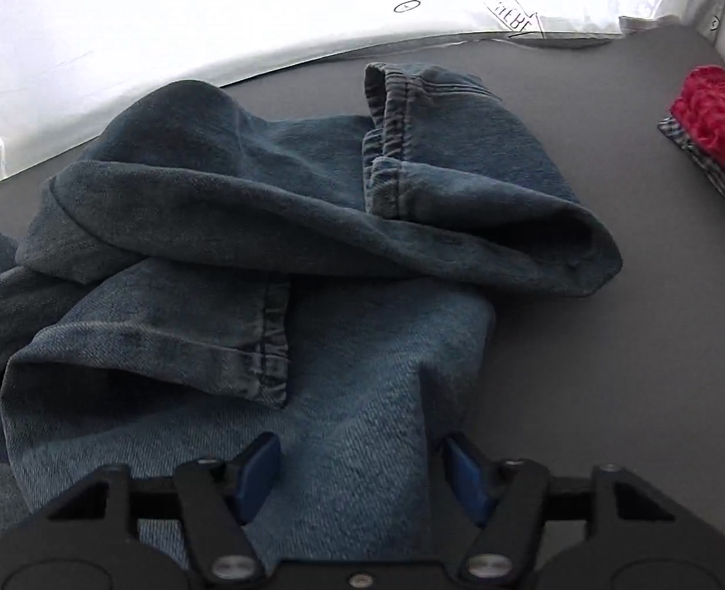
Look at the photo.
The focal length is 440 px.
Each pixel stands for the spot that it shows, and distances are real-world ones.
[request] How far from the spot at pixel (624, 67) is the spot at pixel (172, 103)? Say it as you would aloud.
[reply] fifty centimetres
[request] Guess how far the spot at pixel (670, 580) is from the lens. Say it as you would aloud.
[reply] four centimetres
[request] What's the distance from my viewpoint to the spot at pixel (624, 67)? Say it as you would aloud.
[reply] forty-one centimetres
